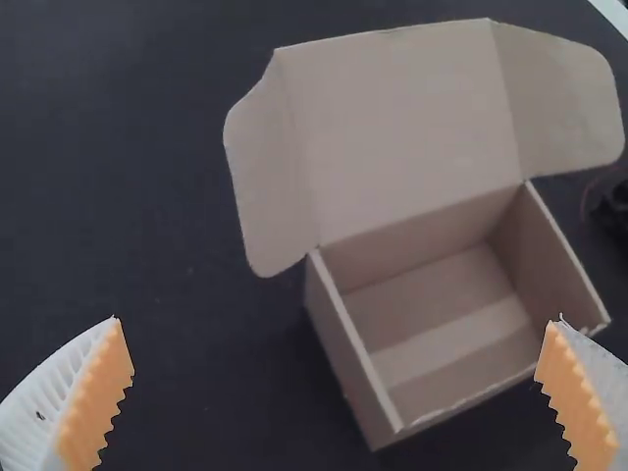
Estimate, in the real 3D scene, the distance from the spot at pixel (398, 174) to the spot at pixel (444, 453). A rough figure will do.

about 204 millimetres

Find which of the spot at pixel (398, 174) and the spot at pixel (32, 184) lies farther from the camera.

the spot at pixel (32, 184)

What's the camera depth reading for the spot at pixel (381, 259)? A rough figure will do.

about 391 millimetres

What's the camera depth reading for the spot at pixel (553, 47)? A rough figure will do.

about 335 millimetres

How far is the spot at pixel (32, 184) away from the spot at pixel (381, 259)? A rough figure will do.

about 345 millimetres

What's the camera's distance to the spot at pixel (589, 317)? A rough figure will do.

about 349 millimetres

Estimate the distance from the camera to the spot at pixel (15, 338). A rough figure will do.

about 372 millimetres

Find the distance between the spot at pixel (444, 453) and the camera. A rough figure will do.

about 367 millimetres

